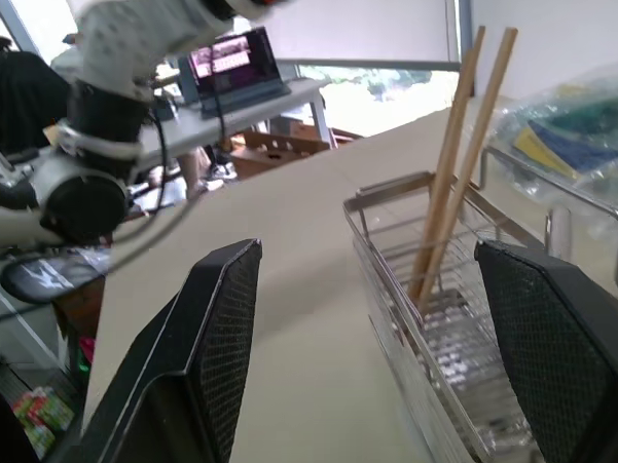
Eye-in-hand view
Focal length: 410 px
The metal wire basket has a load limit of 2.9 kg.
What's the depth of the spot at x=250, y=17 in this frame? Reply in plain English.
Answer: It's roughly 27.2 cm from the lens.
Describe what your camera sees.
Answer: Between your two black gripper fingers is a pale tabletop with a metal wire basket holding a pair of wooden chopsticks, with clear plastic bags to the right, and a white and black robot arm and an open laptop in the background.
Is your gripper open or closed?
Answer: It is open.
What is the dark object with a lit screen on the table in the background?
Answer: It is an open laptop.
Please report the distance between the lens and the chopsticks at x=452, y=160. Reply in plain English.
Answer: That's 29.1 cm.
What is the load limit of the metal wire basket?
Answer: The load limit of the metal wire basket is 2.9 kg.
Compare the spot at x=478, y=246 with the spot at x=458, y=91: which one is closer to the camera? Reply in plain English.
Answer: The nearer one is the spot at x=478, y=246.
